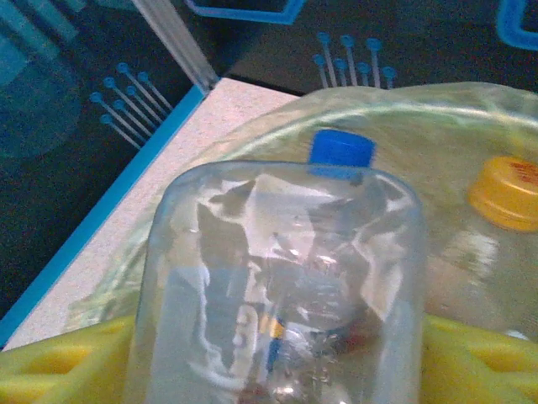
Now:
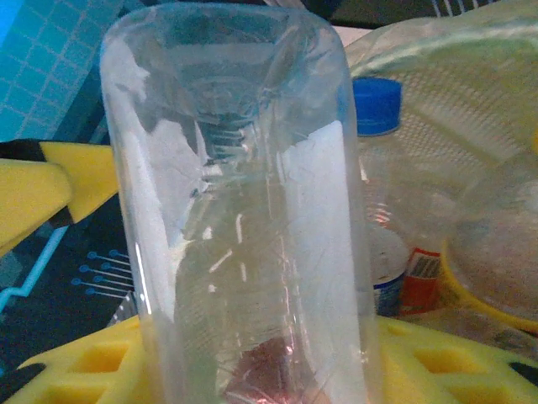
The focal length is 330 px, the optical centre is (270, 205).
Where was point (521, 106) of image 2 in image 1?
[439, 167]
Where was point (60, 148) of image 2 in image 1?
out of view
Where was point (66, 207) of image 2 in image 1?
out of view
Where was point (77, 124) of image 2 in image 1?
out of view
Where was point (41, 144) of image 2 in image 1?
out of view
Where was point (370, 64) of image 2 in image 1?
[321, 118]
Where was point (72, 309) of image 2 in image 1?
out of view
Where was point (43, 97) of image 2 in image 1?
out of view
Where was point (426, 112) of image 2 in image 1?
hidden
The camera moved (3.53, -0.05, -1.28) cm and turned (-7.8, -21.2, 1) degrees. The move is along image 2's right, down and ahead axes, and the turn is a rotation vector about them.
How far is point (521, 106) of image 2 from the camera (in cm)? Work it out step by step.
Same point in image 1: (439, 167)
Lens distortion: small
Corrected for the turn = (439, 167) rotated by (7.8, 21.2, -1) degrees = (650, 93)
Disparity in x = 650 − 521 = 129 px
Pixels from centre = 650 − 270 = 380 px
Depth = (focal length × move right − pixels from centre × move ahead) ÷ disparity = (330 × 3.53 − 380 × (-1.28)) ÷ 129 = (1164.9 − (-486.4)) ÷ 129 = 1651.3 ÷ 129 = 12.8 cm
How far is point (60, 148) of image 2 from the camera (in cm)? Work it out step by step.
Same point in image 1: out of view, so can't triangulate
Depth by eye ≈ 21.5 cm
